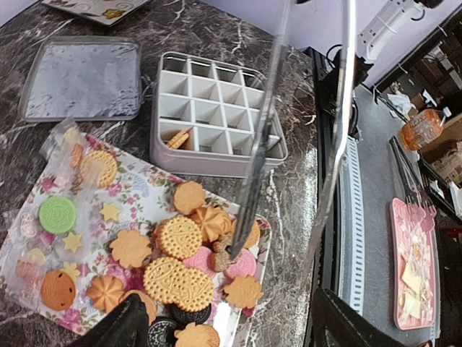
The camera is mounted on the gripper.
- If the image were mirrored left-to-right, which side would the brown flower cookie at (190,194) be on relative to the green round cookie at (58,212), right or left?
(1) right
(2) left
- (2)
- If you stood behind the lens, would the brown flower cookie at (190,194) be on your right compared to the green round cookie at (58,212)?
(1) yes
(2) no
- (1)
